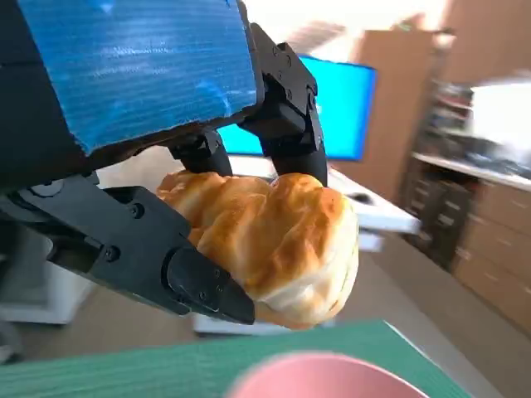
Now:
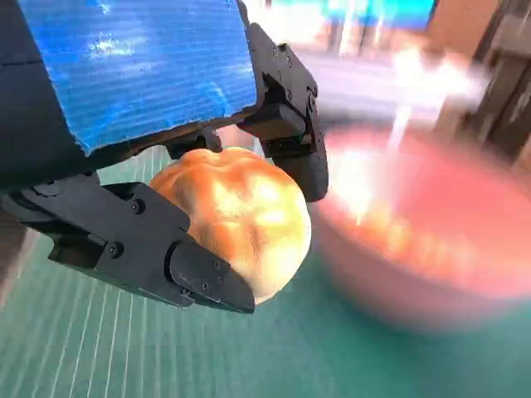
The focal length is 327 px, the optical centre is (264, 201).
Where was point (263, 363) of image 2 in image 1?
out of view
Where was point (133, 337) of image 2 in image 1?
out of view
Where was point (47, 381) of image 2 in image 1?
out of view
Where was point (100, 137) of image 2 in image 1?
on the gripper
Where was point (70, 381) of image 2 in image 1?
out of view
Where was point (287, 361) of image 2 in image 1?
out of view
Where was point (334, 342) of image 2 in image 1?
out of view
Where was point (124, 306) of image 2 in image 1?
out of view
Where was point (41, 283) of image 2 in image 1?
out of view
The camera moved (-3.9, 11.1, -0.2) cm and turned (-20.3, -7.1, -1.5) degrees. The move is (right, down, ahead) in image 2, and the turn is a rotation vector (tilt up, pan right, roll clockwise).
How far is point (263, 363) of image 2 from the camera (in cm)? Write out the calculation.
In image 1: out of view, so can't triangulate
Depth ~ 20.9 cm
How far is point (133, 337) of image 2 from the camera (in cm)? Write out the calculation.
In image 1: out of view, so can't triangulate
Depth ~ 21.0 cm
